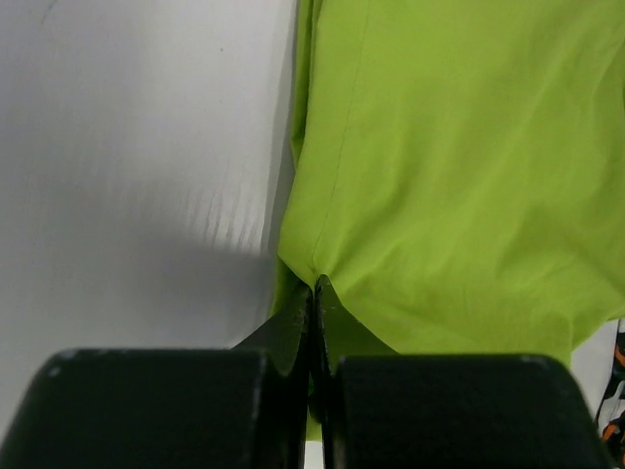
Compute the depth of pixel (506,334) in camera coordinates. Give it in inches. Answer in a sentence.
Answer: The distance from the camera to pixel (506,334) is 8.8 in.
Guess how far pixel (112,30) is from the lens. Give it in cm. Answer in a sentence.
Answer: Pixel (112,30) lies at roughly 10.4 cm from the camera.
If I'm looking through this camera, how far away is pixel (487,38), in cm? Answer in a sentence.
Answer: Measured from the camera, pixel (487,38) is 17.9 cm away.
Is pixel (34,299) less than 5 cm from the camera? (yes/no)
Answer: No.
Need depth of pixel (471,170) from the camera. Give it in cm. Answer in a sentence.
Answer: The distance from the camera to pixel (471,170) is 18.9 cm.
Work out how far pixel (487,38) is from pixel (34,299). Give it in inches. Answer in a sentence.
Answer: The distance separating pixel (487,38) and pixel (34,299) is roughly 8.1 in.
